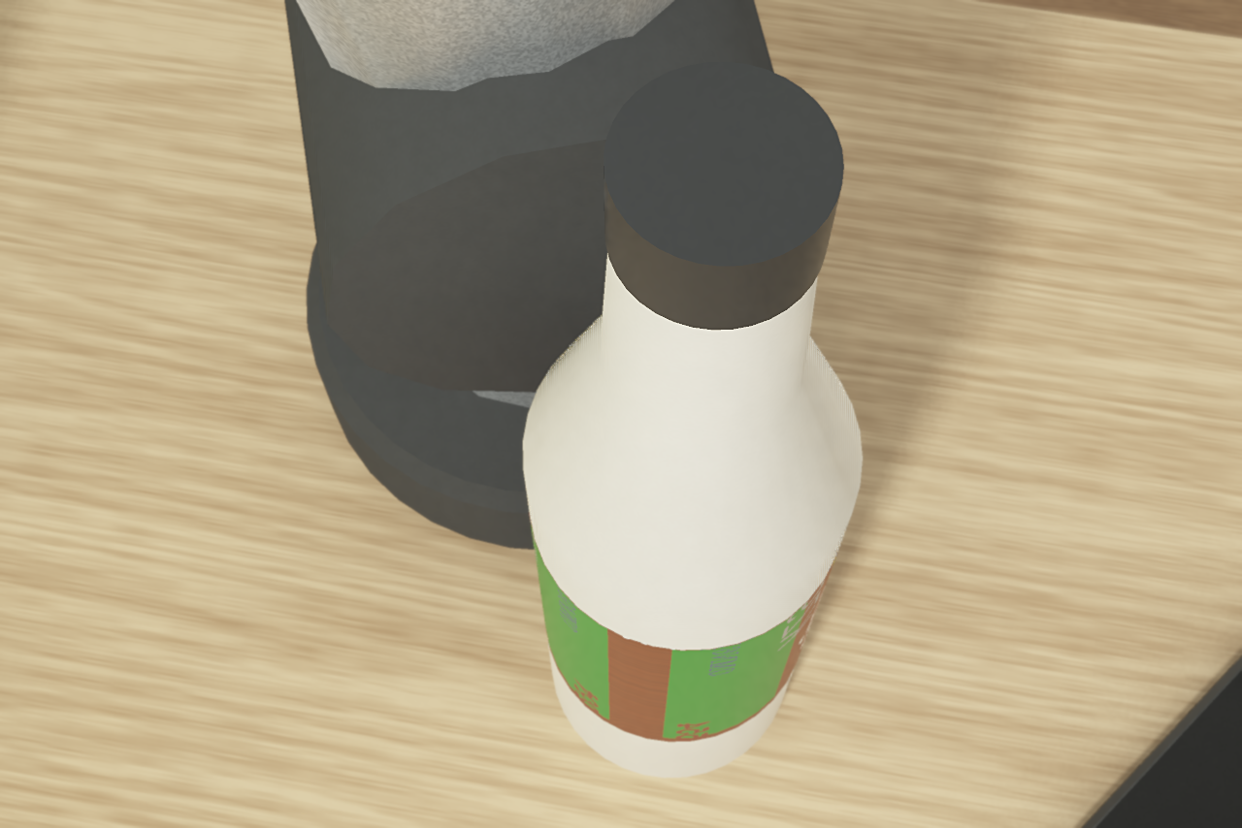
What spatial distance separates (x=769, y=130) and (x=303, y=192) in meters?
0.289

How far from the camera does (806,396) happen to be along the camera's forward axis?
0.831 ft

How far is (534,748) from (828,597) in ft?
0.278

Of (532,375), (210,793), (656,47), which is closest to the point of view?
(656,47)

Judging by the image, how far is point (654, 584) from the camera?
0.891 ft

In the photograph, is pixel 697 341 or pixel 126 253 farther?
pixel 126 253

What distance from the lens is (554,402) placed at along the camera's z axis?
0.273 meters

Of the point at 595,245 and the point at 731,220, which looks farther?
the point at 595,245

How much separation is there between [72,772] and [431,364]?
15.4 centimetres

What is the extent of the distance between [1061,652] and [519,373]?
0.165m

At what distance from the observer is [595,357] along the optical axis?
0.834 ft

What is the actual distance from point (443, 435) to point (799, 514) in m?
0.153

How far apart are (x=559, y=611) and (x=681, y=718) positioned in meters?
0.045

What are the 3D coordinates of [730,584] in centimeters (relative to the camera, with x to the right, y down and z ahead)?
(1.8, 2.8, 27.1)

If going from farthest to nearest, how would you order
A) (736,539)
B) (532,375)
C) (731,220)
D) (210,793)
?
(210,793) → (532,375) → (736,539) → (731,220)

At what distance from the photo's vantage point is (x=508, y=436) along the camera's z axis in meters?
0.401

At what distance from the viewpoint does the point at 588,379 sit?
0.256 metres

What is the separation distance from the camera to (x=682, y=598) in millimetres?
273

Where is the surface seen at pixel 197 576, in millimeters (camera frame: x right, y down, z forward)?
(-110, 42, 423)

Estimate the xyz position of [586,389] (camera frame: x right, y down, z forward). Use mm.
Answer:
(-5, -4, 257)

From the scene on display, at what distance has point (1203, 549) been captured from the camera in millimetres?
426

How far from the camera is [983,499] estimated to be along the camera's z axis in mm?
432
